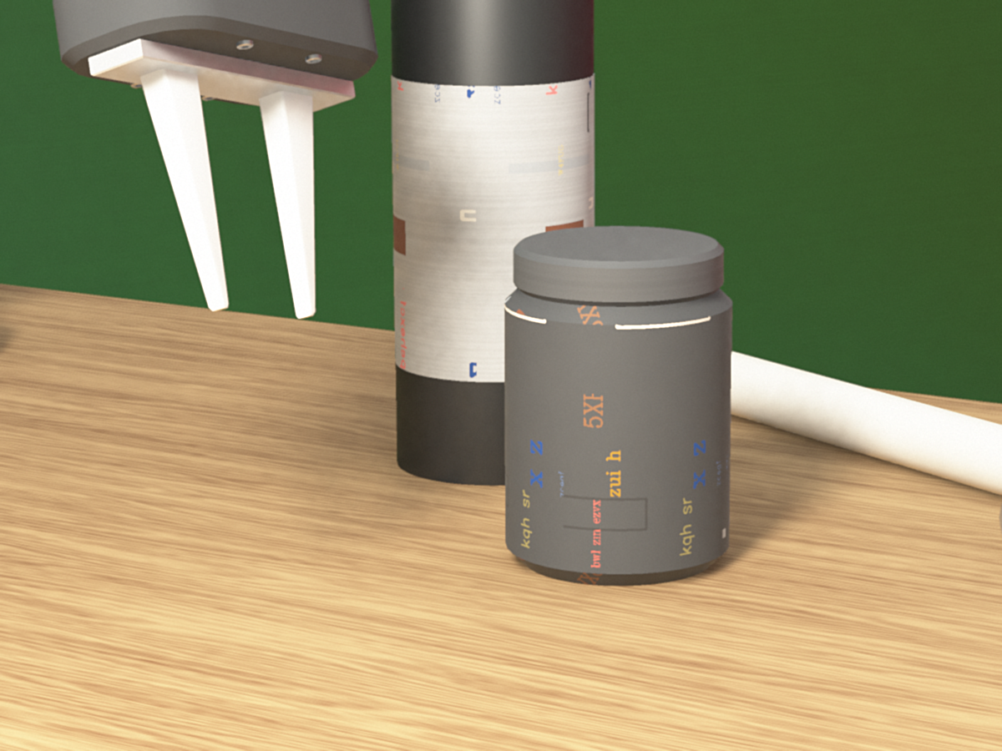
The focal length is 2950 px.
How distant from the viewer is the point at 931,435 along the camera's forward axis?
1.098 meters

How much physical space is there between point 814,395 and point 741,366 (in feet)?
0.160

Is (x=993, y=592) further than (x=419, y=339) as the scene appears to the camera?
No

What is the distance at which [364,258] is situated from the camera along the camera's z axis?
11.842 ft

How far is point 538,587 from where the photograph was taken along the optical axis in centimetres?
97.6

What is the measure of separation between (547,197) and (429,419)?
9.6 cm

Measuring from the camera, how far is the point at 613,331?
0.951 m

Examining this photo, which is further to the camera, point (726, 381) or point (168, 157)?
point (726, 381)

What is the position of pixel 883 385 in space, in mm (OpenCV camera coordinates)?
(526, 13, 4057)

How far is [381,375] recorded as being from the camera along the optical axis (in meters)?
1.287

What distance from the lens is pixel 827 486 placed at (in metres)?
1.101

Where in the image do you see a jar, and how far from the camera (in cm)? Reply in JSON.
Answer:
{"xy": [618, 405], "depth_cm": 95.7}

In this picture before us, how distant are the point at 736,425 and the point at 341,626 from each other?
30.2 centimetres

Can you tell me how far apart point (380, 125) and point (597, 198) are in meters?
0.333

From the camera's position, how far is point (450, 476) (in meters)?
1.107

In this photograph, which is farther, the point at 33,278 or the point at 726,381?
the point at 33,278

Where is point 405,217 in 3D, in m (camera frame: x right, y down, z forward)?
(-0.036, -0.059, 1.100)

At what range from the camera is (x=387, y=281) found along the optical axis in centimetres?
363.2
